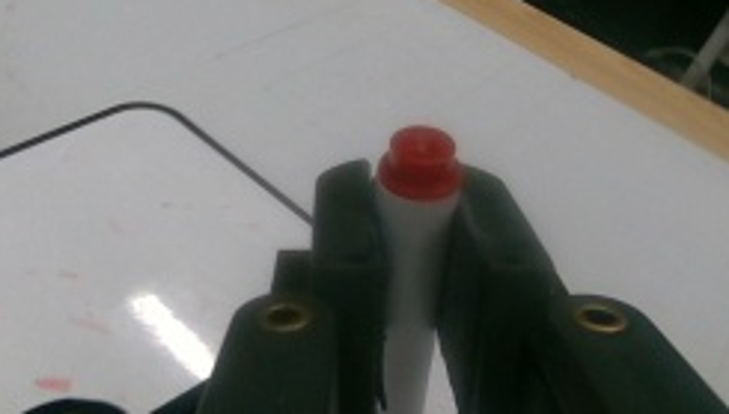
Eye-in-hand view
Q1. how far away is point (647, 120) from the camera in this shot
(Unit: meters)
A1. Approx. 0.341 meters

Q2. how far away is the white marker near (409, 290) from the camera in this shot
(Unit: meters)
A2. Approx. 0.093 meters

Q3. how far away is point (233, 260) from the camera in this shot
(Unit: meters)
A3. Approx. 0.211 meters

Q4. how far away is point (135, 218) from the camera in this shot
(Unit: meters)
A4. Approx. 0.215 meters

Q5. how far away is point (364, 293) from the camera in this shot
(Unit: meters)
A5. Approx. 0.078 meters

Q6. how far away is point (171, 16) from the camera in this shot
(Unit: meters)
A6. Approx. 0.313 meters

